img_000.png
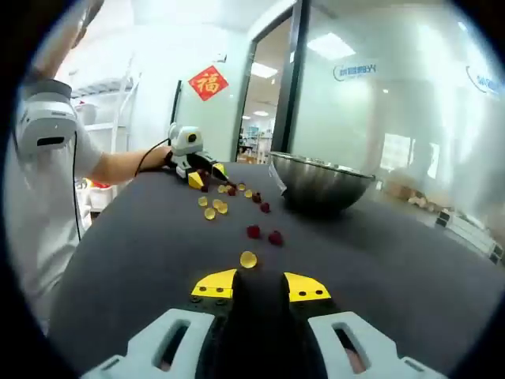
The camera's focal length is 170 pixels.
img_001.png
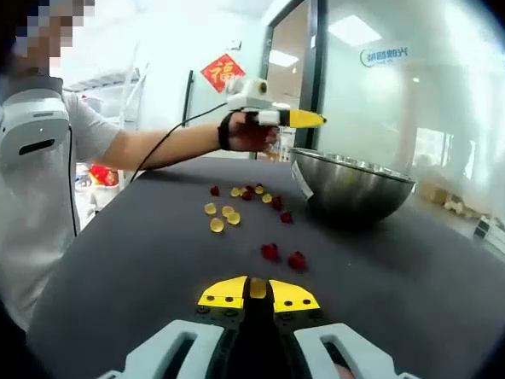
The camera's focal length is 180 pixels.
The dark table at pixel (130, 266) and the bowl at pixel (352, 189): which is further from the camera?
the bowl
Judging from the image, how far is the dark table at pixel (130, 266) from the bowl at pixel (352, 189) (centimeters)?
approximately 23cm
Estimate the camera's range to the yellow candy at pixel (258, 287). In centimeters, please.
approximately 10cm
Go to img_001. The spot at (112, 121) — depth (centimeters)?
approximately 118cm
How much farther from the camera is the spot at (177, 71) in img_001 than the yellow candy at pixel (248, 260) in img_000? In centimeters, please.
136cm
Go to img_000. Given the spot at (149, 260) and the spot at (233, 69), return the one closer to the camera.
the spot at (149, 260)
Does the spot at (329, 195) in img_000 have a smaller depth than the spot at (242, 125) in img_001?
yes
